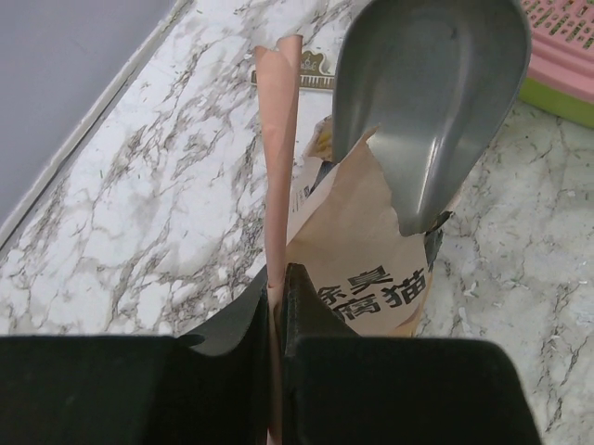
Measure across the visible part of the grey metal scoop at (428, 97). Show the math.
Actual size ≈ 8.4 cm
Endpoints: (344, 41), (491, 139)
Size in pixels = sqrt((491 - 344)^2 + (139 - 41)^2) = 177 px
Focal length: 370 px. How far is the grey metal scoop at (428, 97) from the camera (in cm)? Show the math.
Depth = focal length * actual size / size in pixels = 370 * 8.4 / 177 = 17.6 cm
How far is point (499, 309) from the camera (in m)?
0.332
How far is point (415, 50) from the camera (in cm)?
17.7
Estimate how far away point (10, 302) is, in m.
0.497
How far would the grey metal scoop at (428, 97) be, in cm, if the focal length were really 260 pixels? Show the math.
Depth = focal length * actual size / size in pixels = 260 * 8.4 / 177 = 12.3 cm
